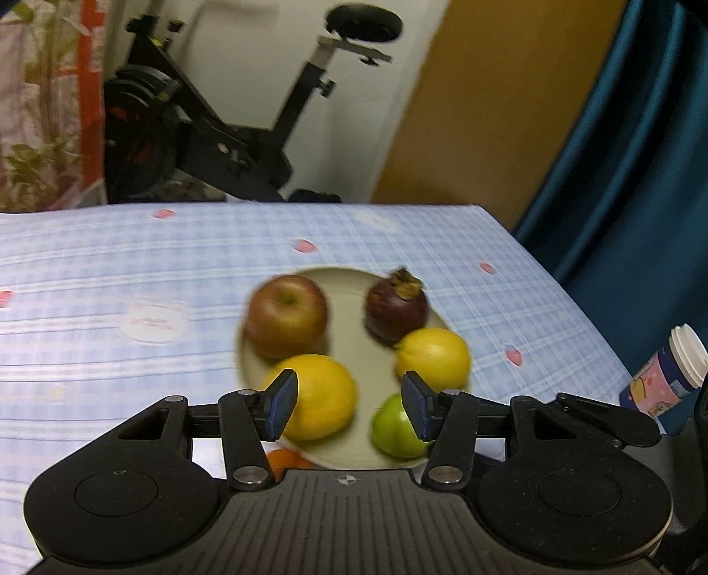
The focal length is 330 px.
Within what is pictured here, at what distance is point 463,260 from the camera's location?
44.3cm

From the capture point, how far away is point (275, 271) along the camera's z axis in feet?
1.055

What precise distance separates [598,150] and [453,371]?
1.901ft

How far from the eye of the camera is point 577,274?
21.60 inches

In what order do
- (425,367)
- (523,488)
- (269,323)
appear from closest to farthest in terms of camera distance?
(523,488) → (269,323) → (425,367)

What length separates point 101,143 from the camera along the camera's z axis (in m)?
0.733

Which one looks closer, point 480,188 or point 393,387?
point 393,387

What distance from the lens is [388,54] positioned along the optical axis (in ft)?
2.930

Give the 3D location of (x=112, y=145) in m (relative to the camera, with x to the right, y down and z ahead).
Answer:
(-0.835, -0.526, 0.818)

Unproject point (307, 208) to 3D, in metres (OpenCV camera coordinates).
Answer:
(-0.062, -0.119, 0.427)

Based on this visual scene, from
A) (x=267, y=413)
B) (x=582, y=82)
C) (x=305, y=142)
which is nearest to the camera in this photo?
(x=267, y=413)

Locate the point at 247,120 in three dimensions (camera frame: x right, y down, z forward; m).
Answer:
(-0.402, -0.672, 1.071)

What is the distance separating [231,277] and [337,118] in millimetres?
996

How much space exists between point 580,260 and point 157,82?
120.3 cm

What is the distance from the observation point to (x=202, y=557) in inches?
1.39

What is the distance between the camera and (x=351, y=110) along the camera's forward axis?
1.047 m

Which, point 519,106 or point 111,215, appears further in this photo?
point 519,106

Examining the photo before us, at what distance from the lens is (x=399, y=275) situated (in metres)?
0.272

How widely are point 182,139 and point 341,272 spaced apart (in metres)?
0.923

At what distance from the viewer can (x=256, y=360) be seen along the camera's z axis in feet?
0.746

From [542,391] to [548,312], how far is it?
16.1 centimetres

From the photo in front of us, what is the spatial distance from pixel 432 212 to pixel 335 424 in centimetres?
43.2

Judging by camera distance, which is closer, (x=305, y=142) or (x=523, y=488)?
(x=523, y=488)
